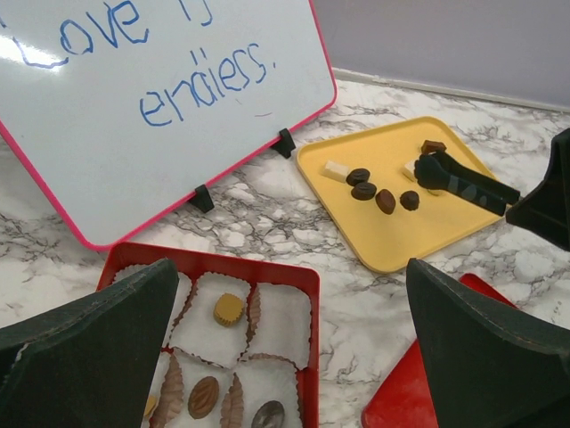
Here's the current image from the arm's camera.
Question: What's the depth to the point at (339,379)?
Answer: ~0.388 m

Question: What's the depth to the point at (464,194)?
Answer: ~0.406 m

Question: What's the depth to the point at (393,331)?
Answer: ~0.430 m

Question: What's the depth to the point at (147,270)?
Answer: ~0.130 m

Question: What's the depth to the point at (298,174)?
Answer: ~0.538 m

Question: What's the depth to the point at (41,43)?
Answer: ~0.345 m

